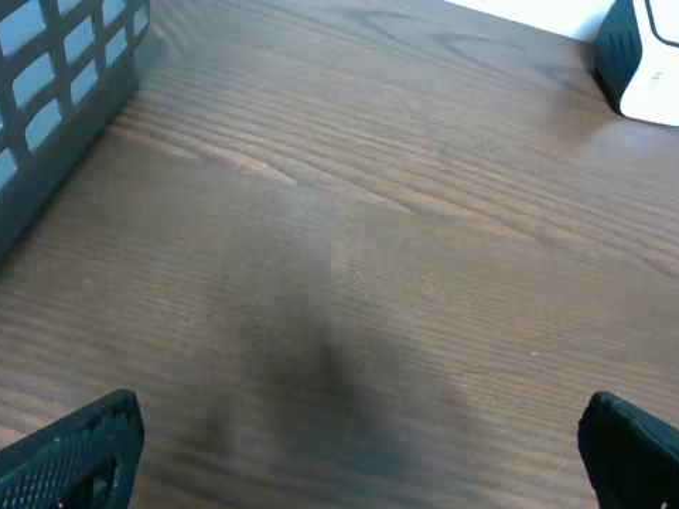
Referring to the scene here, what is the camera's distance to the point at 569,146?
0.371 meters

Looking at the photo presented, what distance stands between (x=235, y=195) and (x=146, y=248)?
0.193 ft

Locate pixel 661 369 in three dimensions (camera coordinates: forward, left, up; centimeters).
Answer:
(25.0, -18.1, -6.5)

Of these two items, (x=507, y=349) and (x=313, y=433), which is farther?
(x=507, y=349)

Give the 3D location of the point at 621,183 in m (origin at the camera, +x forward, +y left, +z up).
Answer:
(0.354, -0.224, 0.057)

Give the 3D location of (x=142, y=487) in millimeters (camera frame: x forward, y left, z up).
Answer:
(174, 74, -87)

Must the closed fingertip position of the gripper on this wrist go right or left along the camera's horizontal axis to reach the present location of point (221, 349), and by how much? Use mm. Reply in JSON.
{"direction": "left", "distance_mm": 57}

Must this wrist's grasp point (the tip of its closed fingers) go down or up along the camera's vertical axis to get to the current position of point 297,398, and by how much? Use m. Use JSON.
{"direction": "down", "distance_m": 0.030}

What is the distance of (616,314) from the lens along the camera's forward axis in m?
0.269

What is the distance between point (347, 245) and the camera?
0.865 ft

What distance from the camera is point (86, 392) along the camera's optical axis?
19.1cm

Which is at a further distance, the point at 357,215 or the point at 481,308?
the point at 357,215

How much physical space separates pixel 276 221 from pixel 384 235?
0.064m

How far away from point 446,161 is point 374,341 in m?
0.159

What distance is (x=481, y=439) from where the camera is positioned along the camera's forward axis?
8.18 inches

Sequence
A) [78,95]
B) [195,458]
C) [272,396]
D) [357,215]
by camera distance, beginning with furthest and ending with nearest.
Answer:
1. [357,215]
2. [78,95]
3. [272,396]
4. [195,458]

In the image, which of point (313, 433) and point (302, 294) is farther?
point (302, 294)

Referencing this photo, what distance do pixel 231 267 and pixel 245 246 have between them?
0.016 meters

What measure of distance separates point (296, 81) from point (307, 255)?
167 millimetres

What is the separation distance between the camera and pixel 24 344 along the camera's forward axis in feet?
0.650

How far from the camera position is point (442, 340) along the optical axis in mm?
236

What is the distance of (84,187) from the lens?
0.254 m

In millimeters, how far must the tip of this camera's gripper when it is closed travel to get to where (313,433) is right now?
111

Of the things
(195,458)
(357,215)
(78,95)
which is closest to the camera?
(195,458)

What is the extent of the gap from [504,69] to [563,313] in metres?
0.271

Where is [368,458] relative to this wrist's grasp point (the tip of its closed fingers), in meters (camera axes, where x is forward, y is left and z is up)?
(0.099, -0.010, -0.053)

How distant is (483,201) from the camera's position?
12.14 inches
